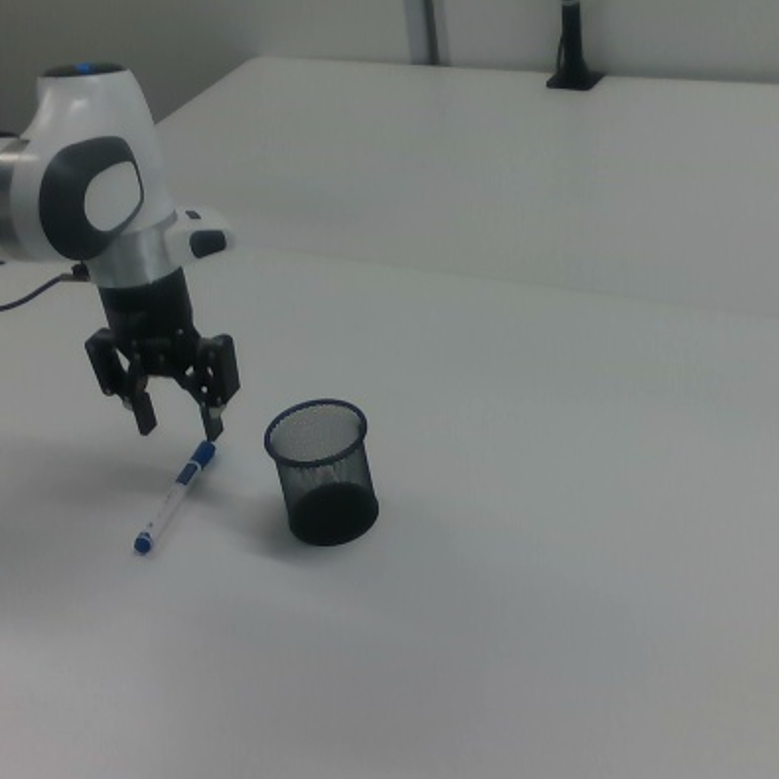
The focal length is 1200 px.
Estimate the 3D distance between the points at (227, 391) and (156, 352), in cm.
7.2
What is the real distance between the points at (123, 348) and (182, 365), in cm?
6.0
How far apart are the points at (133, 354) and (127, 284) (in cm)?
7.9
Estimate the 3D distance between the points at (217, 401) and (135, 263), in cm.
15.4
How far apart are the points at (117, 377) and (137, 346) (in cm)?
6.5
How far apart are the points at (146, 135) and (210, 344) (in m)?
0.193
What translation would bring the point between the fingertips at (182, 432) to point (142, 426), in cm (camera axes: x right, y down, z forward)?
-3.7, -0.6, 0.0
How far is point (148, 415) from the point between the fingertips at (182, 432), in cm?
3.8
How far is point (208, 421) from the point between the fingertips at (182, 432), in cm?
4.7
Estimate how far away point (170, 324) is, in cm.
104.0
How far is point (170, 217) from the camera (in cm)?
101.3
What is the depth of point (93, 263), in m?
1.003
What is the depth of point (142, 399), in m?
1.125
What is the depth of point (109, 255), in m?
0.992
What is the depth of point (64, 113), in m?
0.915
